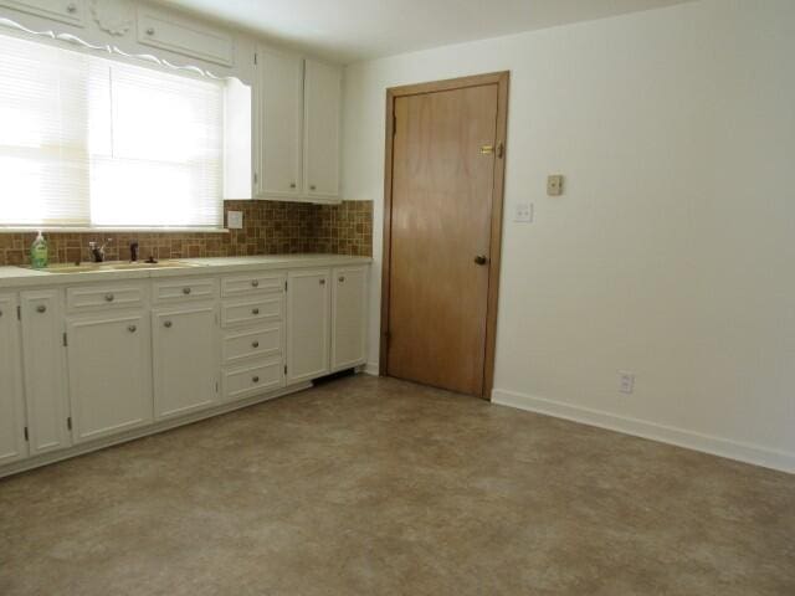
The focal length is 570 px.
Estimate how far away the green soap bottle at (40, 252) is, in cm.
284.0
